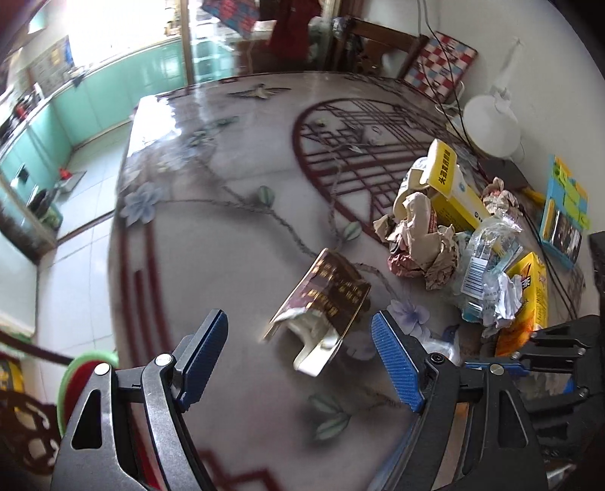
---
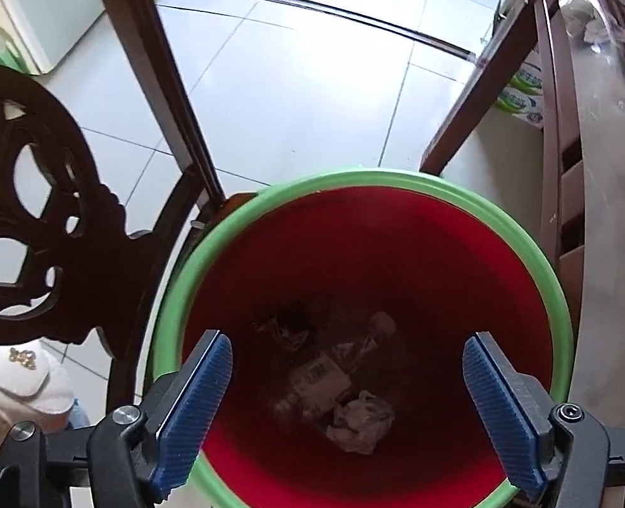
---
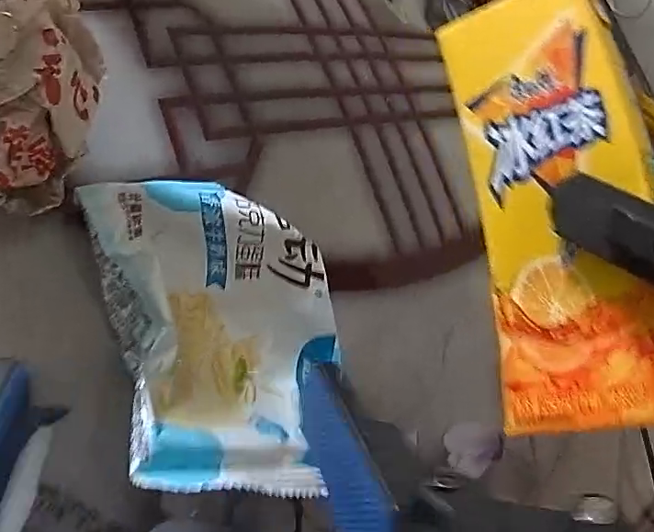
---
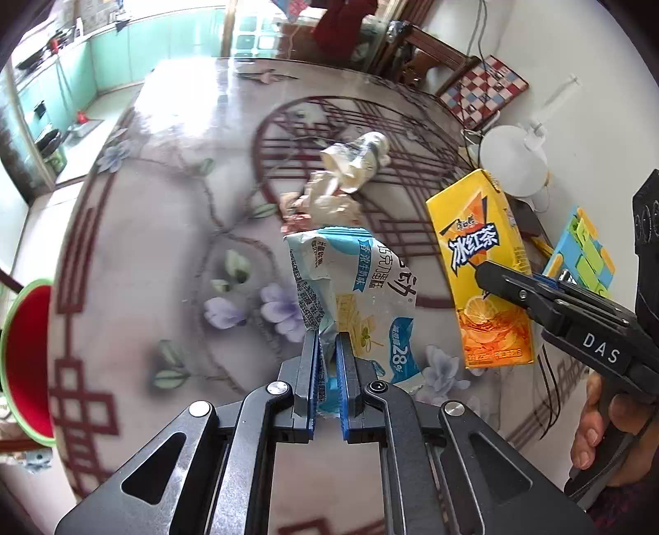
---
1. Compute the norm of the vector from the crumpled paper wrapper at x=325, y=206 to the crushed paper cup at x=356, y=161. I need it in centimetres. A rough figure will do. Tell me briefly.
It comes to 9 centimeters.
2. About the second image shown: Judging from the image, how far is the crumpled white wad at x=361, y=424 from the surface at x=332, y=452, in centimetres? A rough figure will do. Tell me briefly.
About 4 centimeters, straight-line.
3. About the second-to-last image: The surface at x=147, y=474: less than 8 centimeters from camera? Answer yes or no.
No
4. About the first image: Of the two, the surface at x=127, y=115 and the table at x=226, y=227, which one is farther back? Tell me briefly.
The surface at x=127, y=115.
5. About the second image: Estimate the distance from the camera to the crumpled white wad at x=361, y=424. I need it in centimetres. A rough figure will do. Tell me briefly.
Roughly 37 centimeters.
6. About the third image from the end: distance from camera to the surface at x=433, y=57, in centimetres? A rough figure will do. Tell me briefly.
I'd estimate 116 centimeters.
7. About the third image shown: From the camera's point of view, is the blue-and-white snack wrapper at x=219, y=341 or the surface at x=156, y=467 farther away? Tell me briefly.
It's the blue-and-white snack wrapper at x=219, y=341.
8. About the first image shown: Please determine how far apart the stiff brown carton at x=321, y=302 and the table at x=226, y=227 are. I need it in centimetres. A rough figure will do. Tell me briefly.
I'd say 12 centimeters.
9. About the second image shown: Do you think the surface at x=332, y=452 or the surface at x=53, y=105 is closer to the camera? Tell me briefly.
The surface at x=53, y=105 is closer to the camera.
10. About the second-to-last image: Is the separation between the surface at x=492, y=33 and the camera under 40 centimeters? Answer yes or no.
Yes
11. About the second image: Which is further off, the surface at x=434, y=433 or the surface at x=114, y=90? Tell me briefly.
The surface at x=114, y=90 is farther.
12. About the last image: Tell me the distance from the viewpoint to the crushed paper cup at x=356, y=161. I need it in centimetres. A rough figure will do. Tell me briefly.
25 centimeters from the camera.
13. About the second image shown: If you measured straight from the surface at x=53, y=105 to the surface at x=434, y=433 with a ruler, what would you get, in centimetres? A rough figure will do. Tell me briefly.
Somewhere around 42 centimeters.
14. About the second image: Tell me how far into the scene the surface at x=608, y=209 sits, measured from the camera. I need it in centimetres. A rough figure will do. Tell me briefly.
I'd say 18 centimeters.
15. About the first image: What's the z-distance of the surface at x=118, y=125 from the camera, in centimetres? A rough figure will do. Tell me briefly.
Approximately 160 centimeters.
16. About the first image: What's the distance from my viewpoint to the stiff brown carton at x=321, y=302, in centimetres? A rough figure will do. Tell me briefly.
About 15 centimeters.
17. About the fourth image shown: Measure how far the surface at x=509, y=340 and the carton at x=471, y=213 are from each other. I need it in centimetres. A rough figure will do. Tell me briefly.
approx 9 centimeters
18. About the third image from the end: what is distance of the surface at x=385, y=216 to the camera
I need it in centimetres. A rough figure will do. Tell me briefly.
I'd estimate 26 centimeters.
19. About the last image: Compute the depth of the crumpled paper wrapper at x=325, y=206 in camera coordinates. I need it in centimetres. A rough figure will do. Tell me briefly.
20 centimeters, roughly.
